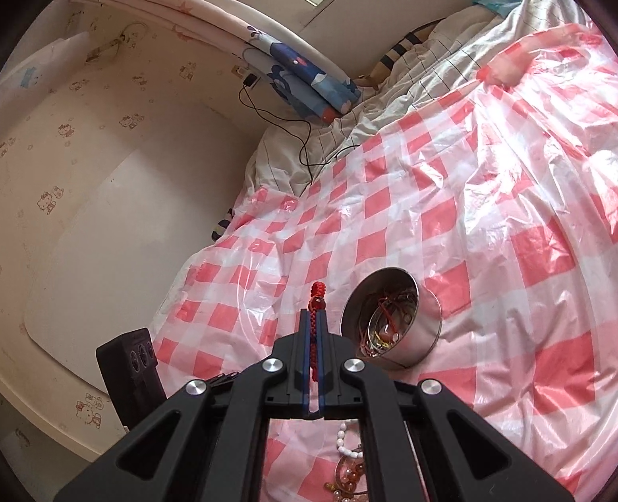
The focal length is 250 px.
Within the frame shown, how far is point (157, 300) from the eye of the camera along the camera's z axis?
696 millimetres

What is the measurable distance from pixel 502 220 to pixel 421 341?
14.8 cm

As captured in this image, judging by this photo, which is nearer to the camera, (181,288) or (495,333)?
(495,333)

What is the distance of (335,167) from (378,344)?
522mm

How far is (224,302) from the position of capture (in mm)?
483

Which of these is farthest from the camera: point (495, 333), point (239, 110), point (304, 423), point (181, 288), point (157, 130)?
point (239, 110)

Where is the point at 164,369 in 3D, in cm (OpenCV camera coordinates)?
(-29.9, 24.0, 39.3)

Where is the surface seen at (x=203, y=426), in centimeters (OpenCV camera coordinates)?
(-3.1, 5.1, 5.3)

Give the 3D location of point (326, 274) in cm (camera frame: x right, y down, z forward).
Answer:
(2.9, 3.9, 39.9)

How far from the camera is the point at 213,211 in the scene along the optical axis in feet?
3.055

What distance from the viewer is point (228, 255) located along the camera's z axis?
23.42 inches

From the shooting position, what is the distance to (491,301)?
6.51 inches

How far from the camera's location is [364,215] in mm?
427

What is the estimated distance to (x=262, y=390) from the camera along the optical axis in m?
0.064

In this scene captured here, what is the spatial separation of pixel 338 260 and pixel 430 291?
0.184 metres

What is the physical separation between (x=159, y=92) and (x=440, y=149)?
53.28 inches

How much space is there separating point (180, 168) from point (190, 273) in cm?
57.7

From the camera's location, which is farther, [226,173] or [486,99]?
[226,173]

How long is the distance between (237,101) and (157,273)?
903 mm

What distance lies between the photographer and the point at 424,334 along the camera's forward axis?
0.192 meters

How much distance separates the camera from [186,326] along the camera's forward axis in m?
0.461

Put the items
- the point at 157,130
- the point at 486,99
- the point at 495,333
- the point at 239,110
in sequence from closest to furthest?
the point at 495,333 → the point at 486,99 → the point at 157,130 → the point at 239,110

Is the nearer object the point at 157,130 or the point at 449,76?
the point at 449,76
